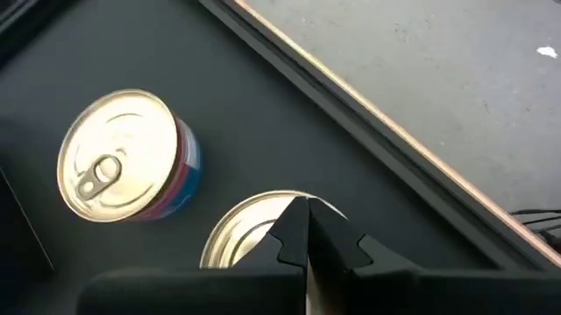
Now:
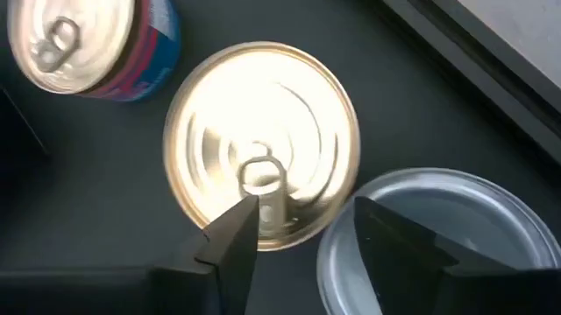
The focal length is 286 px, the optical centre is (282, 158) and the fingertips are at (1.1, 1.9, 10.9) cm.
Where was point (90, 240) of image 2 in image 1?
out of view
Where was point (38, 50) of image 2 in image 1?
[79, 181]
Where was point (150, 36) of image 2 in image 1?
[183, 171]
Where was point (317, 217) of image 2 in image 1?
out of view
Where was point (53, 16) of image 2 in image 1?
[100, 153]
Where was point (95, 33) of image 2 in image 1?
[136, 169]
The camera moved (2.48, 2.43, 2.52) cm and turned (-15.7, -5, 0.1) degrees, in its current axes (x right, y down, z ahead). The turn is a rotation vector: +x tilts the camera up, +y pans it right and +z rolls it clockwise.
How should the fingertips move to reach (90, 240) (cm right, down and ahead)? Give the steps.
Same point in image 1: out of view, so can't triangulate
Depth by eye ≈ 19.8 cm
Right of the camera = (x − centre x) × depth ÷ focal length = (90 − 282) × 19.8 ÷ 286 = -13.3 cm
Down from the camera = (y − centre y) × depth ÷ focal length = (240 − 158) × 19.8 ÷ 286 = 5.7 cm
From the fingertips = (right, down, depth) − fingertips = (-13.3, 5.7, 19.8) − (1.1, 1.9, 10.9) = (-14.4, 3.8, 8.9) cm
Between the fingers? no
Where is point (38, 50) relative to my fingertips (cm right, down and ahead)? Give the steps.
Same point in image 1: (79, 181)
Lens distortion: small
Corrected for the turn = (79, 181) rotated by (15.7, 5, -0.1) degrees = (112, 103)
Disparity in x = 112 − 38 = 74 px
Pixels from centre = 112 − 282 = -170 px
Depth = (focal length × move right − pixels from centre × move ahead) ÷ disparity = (286 × 2.48 − (-170) × 2.52) ÷ 74 = (709.28 − (-428.4)) ÷ 74 = 1137.68 ÷ 74 = 15.4 cm
Right of the camera ≈ -13.3 cm
Down from the camera ≈ -5.9 cm
From the fingertips = (right, down, depth) − fingertips = (-13.3, -5.9, 15.4) − (1.1, 1.9, 10.9) = (-14.4, -7.8, 4.5) cm
Between the fingers? no
